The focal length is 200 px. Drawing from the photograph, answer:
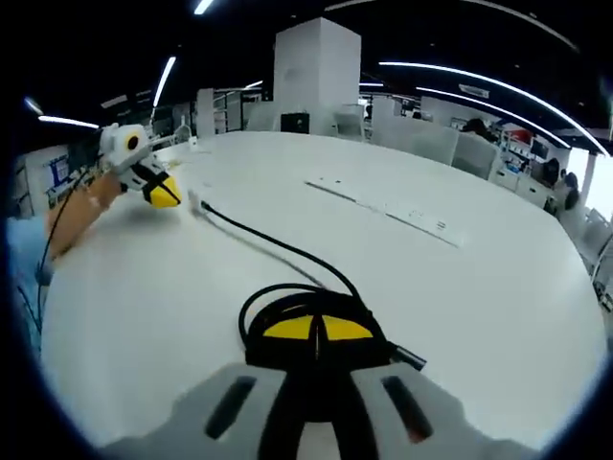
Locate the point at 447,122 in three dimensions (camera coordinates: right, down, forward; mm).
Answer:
(3279, -2688, 3630)

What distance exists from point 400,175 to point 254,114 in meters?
1.76

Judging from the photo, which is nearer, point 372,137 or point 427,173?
point 427,173

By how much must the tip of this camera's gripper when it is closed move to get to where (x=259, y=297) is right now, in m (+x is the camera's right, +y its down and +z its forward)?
(-0.056, -0.002, 0.024)

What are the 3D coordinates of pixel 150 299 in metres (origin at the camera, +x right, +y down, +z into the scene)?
(-0.151, 0.063, 0.133)

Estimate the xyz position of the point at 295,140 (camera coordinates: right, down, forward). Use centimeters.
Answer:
(-9.4, -45.0, 92.7)

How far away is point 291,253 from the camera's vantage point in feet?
0.66

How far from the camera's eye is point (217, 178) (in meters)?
0.41

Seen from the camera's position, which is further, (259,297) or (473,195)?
(473,195)

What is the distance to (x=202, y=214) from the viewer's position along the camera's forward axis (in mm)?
269

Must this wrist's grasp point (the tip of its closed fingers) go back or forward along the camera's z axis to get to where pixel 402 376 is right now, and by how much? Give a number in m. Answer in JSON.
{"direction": "back", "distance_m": 0.078}

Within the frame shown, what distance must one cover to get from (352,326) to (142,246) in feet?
0.89

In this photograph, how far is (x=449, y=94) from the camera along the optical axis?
128.04 inches

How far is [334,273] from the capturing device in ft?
0.56

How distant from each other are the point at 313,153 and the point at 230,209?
16.53 inches

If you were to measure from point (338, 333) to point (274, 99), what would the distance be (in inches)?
152.52

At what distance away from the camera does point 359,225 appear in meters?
0.25

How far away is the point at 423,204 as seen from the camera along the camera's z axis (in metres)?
0.31

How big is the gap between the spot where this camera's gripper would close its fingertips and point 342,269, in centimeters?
6.0

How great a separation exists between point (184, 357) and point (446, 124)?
560.2 cm

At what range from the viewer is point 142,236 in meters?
0.21

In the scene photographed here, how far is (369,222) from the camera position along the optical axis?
257 millimetres

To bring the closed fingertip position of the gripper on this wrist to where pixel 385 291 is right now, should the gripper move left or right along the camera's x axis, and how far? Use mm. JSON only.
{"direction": "right", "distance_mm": 49}

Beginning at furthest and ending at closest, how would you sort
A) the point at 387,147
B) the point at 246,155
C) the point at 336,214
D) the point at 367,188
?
the point at 387,147 > the point at 246,155 > the point at 367,188 > the point at 336,214

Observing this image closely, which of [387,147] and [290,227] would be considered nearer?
[290,227]

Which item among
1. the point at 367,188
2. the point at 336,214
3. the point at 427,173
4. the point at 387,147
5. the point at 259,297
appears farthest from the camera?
the point at 387,147

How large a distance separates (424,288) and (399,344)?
0.213 ft
